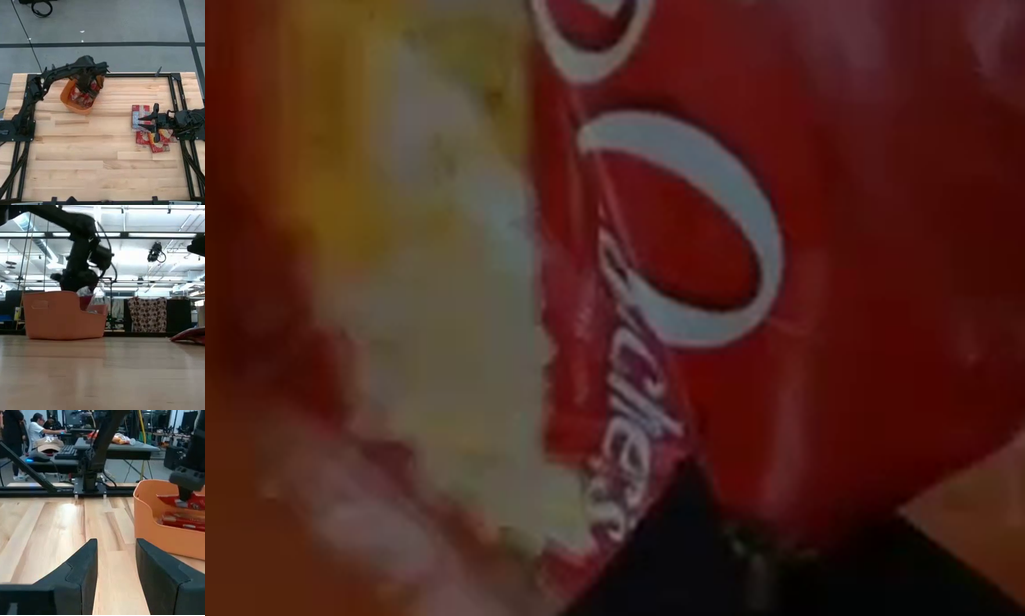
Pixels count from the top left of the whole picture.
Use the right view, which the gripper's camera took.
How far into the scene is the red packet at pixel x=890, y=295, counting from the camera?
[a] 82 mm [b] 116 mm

[a]

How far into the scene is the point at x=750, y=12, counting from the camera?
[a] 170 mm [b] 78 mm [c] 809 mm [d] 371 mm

[b]

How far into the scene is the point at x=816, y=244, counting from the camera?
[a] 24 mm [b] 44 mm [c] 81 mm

[c]

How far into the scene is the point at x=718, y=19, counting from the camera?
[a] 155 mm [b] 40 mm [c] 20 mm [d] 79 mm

[d]

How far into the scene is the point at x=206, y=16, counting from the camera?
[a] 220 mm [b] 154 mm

[b]

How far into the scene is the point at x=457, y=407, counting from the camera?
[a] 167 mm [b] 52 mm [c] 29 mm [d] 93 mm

[a]

